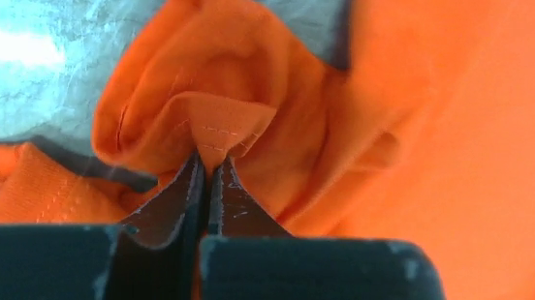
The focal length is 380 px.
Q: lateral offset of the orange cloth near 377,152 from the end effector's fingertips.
0.066 m right
